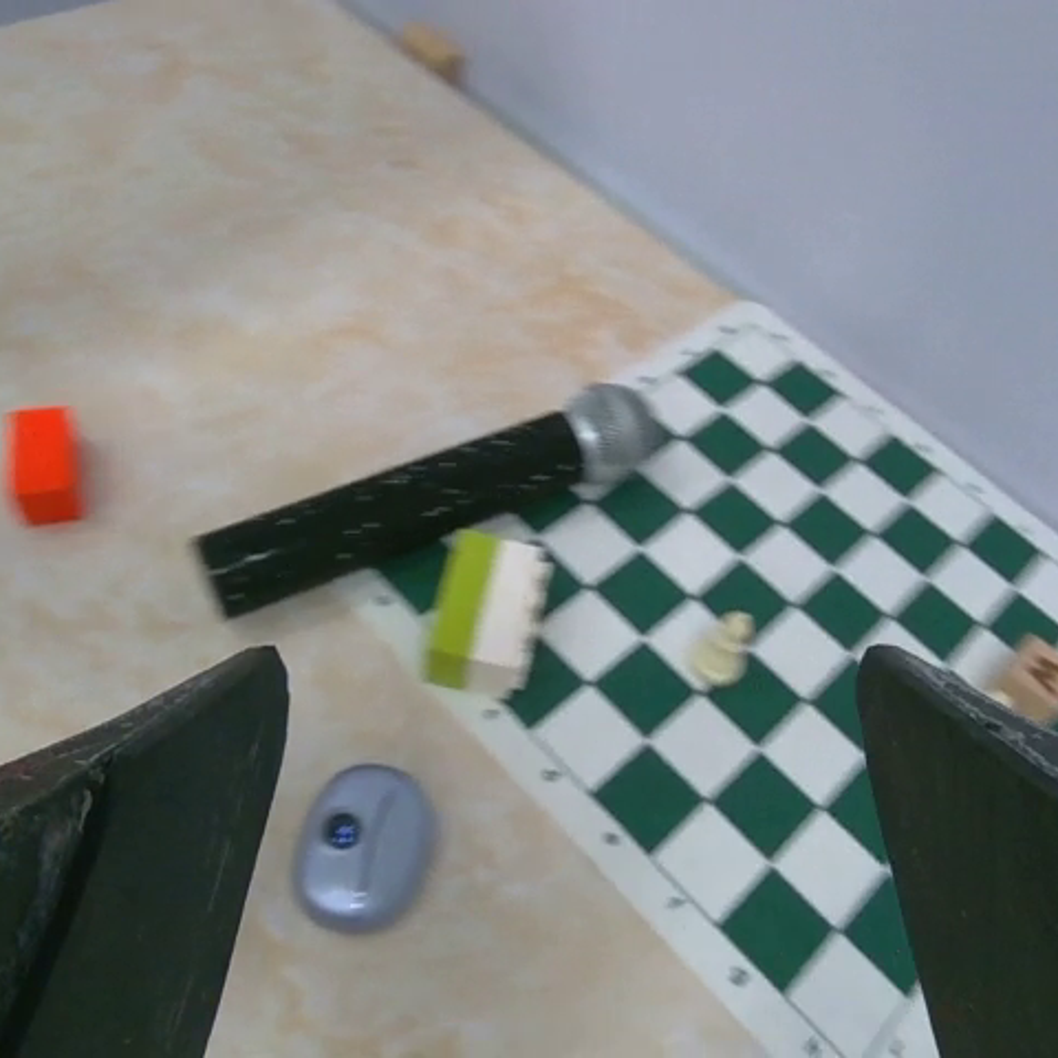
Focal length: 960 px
From the camera's viewpoint, would 'go left of the pale pawn' be a good hint for finding the green-and-white brick at (490, 611)? yes
Sweeping sideways from the photo's centre, which direction gets you to the pale pawn before you hit the edge, right or left? right
If a banner gradually covered the image from the bottom up, which of the pale pawn or the red block at (42, 463) would be hidden first? the pale pawn
